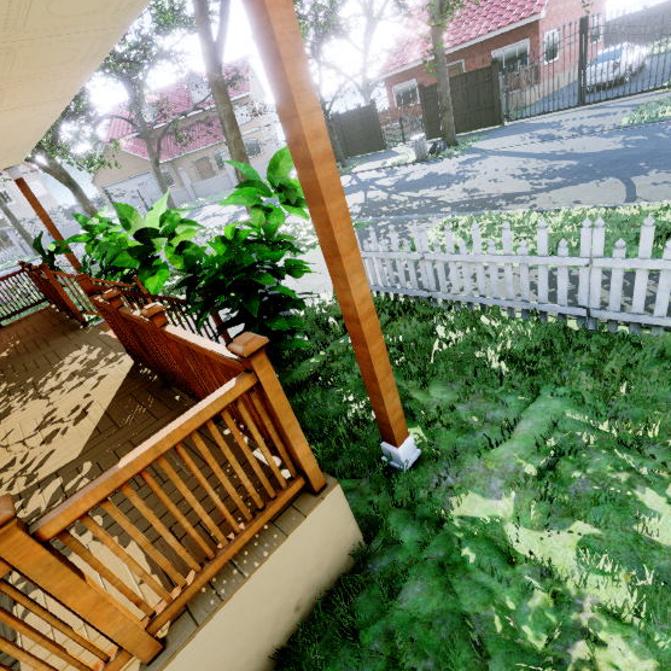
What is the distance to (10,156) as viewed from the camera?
23.0 feet

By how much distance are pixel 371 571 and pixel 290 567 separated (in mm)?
681

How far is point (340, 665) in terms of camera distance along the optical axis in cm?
214

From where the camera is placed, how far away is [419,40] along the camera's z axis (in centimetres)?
2510

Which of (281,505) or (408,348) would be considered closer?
(281,505)

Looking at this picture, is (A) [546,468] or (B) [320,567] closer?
(B) [320,567]

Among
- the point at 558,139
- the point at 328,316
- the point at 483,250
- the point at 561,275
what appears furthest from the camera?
the point at 558,139

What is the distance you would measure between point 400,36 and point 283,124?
3161 centimetres

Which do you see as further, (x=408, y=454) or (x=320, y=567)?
(x=408, y=454)

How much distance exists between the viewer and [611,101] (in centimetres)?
1527

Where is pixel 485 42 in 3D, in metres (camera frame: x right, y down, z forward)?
(8.23, -15.94, 21.76)

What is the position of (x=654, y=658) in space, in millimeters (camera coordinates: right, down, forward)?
(1572, 1591, 1809)

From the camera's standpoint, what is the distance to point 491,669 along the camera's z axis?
1.94 metres

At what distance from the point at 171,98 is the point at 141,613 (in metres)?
47.9

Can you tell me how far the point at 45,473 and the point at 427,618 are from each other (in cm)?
330

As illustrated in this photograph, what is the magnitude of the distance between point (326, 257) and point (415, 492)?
187cm

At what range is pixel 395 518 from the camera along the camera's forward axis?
2.85m

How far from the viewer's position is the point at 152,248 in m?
4.51

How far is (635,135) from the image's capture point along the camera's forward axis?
10756 millimetres

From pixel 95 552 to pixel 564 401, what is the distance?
3.78 meters

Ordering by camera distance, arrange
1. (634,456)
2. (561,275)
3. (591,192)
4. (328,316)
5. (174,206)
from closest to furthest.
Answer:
(634,456) → (561,275) → (328,316) → (591,192) → (174,206)

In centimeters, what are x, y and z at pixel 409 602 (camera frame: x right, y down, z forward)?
(46, 167, 233)

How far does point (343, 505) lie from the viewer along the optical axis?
2.42 metres
